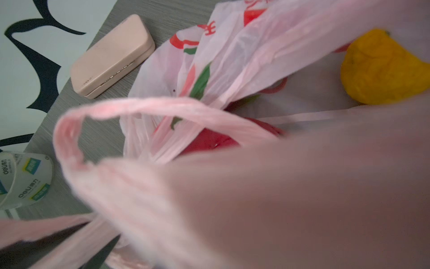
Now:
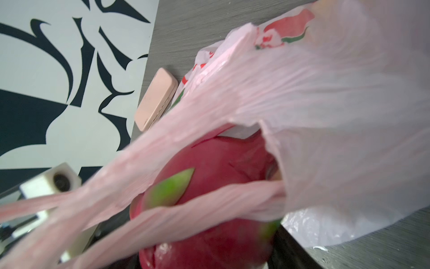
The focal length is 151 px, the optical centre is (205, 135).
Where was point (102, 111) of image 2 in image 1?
[14, 36]
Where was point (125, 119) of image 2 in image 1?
[57, 67]
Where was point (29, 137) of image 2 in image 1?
out of view
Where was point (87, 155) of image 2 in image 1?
out of view
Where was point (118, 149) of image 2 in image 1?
[30, 107]
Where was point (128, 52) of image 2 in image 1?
out of view
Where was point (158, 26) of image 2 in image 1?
out of view
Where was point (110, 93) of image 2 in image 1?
[40, 16]
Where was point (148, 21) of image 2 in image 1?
out of view
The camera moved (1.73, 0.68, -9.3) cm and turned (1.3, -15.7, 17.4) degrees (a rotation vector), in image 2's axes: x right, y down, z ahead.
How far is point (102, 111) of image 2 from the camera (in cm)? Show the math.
Same point in image 1: (14, 36)
Lens distortion: small, but non-square pixels can throw off triangulation
Estimated depth ~ 48.2 cm
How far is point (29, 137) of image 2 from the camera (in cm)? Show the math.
Same point in image 1: out of view, so can't triangulate
Estimated depth ~ 36.8 cm
